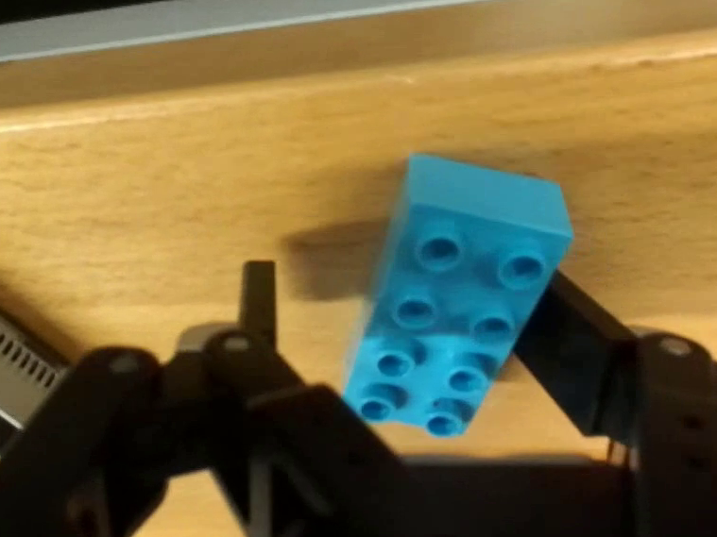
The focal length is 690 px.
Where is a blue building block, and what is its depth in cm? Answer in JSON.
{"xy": [471, 280], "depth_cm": 14.7}
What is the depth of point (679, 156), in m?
0.149
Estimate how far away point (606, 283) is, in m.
0.171
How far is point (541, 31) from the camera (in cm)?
14.8
